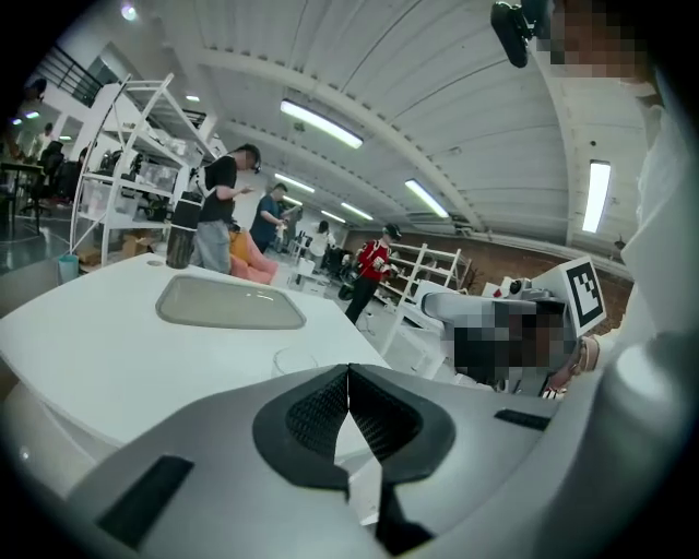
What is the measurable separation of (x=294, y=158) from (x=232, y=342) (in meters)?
5.02

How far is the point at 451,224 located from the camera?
11.701 feet

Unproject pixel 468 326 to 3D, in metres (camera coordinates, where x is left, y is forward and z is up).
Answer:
(-0.111, 0.130, -0.043)

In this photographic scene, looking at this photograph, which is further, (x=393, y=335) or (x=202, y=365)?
(x=393, y=335)

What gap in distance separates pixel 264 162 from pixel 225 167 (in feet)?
15.60

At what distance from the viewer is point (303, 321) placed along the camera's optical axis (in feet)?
1.50

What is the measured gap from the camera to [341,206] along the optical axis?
5.83 meters

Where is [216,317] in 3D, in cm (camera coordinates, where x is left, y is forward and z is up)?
(29.4, 31.2, -8.2)

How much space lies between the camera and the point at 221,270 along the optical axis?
4.192 feet

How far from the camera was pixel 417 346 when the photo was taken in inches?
48.54

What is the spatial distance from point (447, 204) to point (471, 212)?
0.61m

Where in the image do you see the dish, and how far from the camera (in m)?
(229, 304), 0.388 m

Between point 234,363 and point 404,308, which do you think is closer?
point 234,363

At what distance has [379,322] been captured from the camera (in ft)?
10.78

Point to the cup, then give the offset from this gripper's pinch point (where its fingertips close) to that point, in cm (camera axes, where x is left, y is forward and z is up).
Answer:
[297, 359], offset (7.5, 9.6, -5.3)

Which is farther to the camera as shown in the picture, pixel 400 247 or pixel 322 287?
pixel 400 247

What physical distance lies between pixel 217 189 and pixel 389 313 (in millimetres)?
4218

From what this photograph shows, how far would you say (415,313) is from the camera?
4.333ft

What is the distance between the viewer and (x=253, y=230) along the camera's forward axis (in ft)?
7.99
